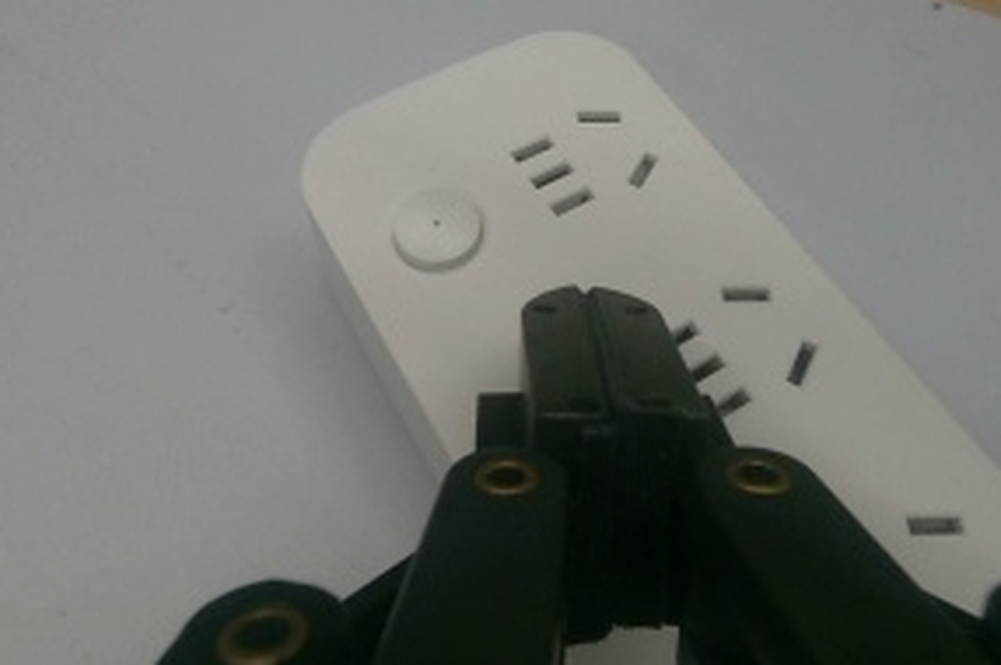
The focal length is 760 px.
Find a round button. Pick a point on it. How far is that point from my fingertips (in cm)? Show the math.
Where the fingertips would meet: pixel (559, 352), depth ≈ 11.2 cm
Round button: pixel (439, 225), depth ≈ 12.2 cm
Forward = object depth - fingertip depth = 12.2 - 11.2 = 1.0 cm
Right of the fingertips ≈ -1.8 cm
Down from the fingertips ≈ -2.0 cm
Straight-line distance = √(forward² + right² + down²) = √(1.0² + (-1.8)² + (-2.0)²) = 2.9 cm
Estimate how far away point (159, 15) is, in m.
0.188
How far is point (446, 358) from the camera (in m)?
0.113
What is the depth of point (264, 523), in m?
0.132
